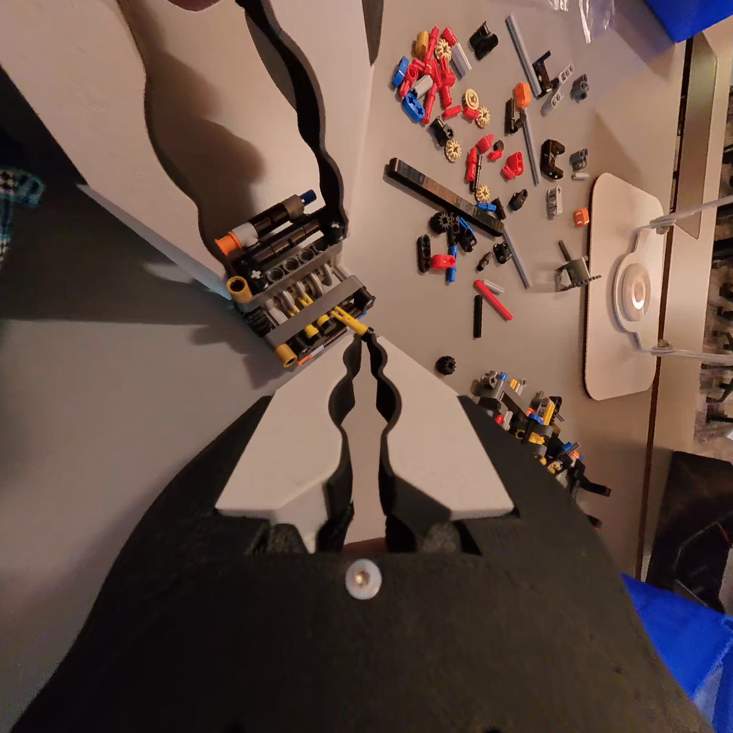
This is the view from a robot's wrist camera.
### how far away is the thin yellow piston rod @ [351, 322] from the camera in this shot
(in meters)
0.144

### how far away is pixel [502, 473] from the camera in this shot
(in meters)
0.072

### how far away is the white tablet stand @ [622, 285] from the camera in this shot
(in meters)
0.322

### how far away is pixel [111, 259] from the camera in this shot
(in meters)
0.125

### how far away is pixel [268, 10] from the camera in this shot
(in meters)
0.072

